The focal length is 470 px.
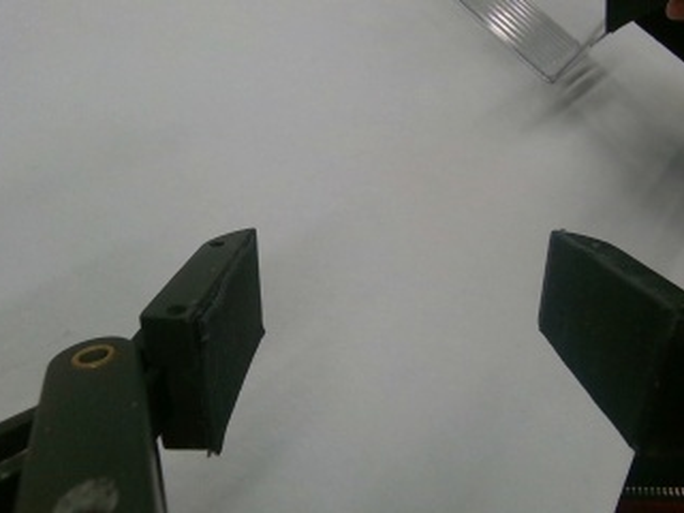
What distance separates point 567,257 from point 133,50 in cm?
21.0

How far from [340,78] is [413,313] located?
0.465 feet

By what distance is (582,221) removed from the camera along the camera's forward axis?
10.80 inches

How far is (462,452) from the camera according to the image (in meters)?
0.175

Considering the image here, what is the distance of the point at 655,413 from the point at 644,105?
40.1cm

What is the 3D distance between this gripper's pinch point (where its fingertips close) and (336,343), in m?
0.076

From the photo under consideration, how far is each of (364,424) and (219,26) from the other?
210 millimetres

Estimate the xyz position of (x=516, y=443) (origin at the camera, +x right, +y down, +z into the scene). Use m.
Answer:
(0.070, 0.076, 0.185)

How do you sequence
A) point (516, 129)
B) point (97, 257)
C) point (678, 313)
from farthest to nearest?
point (516, 129) > point (97, 257) > point (678, 313)

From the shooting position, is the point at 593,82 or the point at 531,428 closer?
the point at 531,428

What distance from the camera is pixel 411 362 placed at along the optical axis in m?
0.186

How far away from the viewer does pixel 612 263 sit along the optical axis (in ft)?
0.276

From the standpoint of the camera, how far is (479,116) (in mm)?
288

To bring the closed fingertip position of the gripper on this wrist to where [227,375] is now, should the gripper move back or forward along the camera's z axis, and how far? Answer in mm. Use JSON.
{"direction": "back", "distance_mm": 29}

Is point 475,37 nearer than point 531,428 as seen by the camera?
No

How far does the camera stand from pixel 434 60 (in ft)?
0.990

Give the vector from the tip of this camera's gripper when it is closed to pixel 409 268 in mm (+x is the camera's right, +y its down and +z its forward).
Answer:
(18, 3, 99)

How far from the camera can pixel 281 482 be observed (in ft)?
0.488

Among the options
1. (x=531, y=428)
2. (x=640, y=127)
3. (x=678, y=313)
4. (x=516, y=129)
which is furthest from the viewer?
(x=640, y=127)

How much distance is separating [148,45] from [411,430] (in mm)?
208

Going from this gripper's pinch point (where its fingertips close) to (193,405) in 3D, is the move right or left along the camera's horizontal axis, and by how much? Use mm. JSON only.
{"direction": "left", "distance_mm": 36}

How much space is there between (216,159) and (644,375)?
0.577ft

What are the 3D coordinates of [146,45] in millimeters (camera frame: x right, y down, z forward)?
(-92, -99, 220)

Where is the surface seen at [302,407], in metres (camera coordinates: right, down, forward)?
(-0.014, 0.053, 0.163)

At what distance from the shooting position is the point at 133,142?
0.192 meters

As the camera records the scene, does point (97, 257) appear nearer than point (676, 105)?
Yes

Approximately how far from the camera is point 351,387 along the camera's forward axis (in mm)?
172
